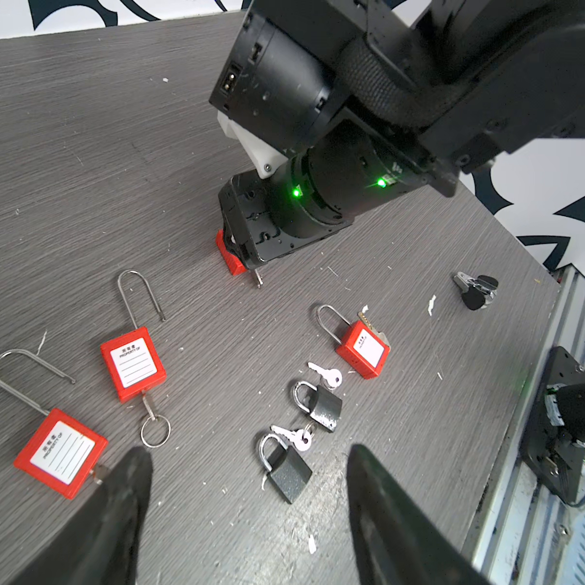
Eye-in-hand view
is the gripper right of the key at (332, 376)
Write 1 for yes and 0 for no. 0
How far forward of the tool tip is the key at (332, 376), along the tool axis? 0.200 m.
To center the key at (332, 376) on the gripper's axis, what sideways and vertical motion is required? 0.094 m to the right, then 0.150 m down.
